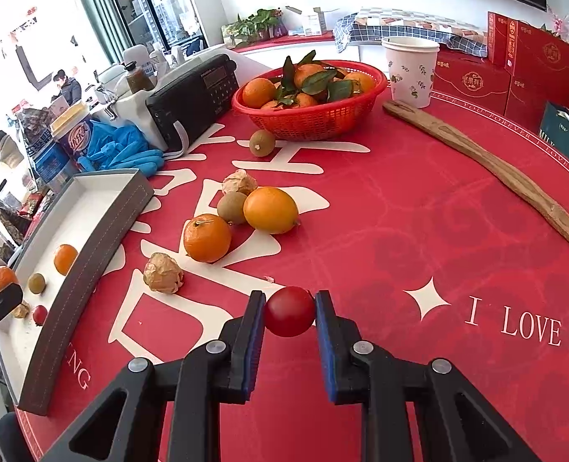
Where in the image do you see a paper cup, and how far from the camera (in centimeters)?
(410,70), 22.4 centimeters

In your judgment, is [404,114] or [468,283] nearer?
[468,283]

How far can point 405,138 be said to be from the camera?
0.226m

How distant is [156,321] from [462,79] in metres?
1.345

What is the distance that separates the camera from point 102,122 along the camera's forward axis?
0.306 metres

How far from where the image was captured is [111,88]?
261 millimetres

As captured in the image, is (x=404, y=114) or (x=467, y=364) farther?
(x=404, y=114)

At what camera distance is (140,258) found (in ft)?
0.673

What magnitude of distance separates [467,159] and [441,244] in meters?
0.110

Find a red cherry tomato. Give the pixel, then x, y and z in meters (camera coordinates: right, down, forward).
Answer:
[289, 310], at (0.002, 0.034, 0.108)

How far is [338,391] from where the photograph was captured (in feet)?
0.210

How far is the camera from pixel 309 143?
0.824 ft

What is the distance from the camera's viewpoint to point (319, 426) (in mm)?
102

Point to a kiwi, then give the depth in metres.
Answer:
(262, 143), 0.236 metres

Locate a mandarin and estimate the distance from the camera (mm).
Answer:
(207, 238), 164 mm

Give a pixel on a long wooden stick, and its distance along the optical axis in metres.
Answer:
[509,180], 0.155 metres

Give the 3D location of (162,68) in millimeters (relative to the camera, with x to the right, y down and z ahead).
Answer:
(-167, -220, 272)

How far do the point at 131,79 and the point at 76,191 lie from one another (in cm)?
20.6

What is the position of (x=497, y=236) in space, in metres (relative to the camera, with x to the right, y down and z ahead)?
(0.152, 0.003, 0.138)

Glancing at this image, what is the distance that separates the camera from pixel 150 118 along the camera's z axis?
0.915 ft

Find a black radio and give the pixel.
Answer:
(193, 99)

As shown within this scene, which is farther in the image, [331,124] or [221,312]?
[331,124]

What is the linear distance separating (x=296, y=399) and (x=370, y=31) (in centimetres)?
149.7
